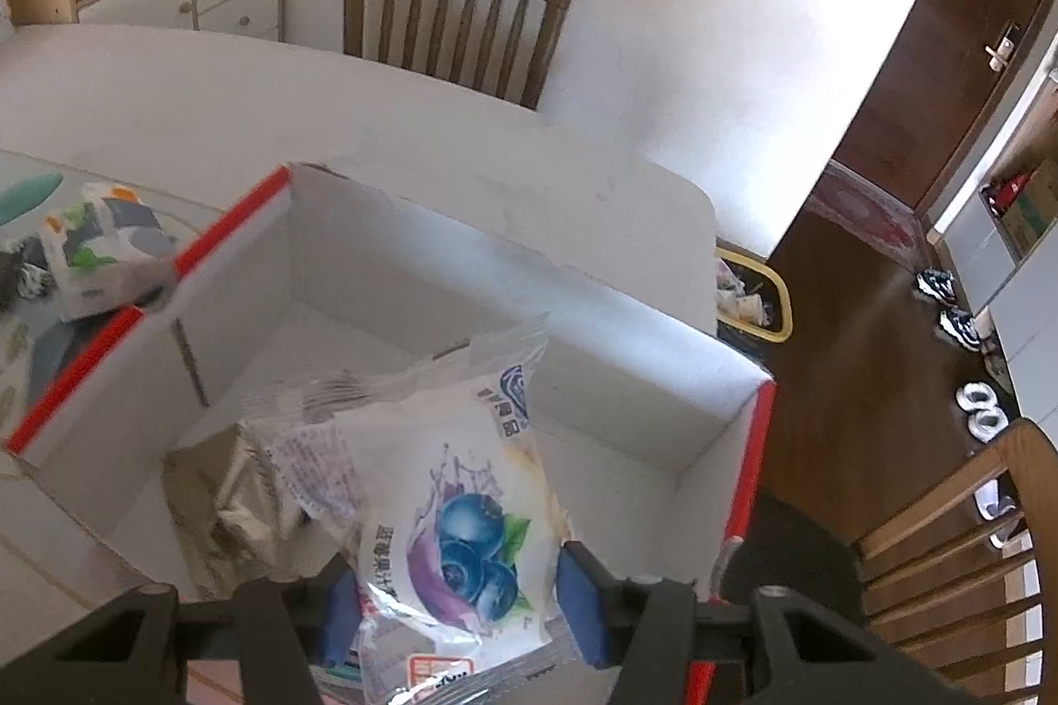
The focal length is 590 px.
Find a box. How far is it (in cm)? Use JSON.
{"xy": [319, 274], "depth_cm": 34.7}
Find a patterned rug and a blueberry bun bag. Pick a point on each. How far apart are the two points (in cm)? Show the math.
Patterned rug: at (841, 196), depth: about 213.4 cm
Blueberry bun bag: at (421, 469), depth: about 12.8 cm
Gap in the image plane: about 194.2 cm
Depth gap = 213.4 - 12.8 = 200.6 cm
Straight-line distance = sqrt(gap in the image plane^2 + depth gap^2) = sqrt(194.2^2 + 200.6^2) = 279.2 cm
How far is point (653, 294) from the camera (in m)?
0.438
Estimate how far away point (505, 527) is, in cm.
12.8
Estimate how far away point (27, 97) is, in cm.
50.2
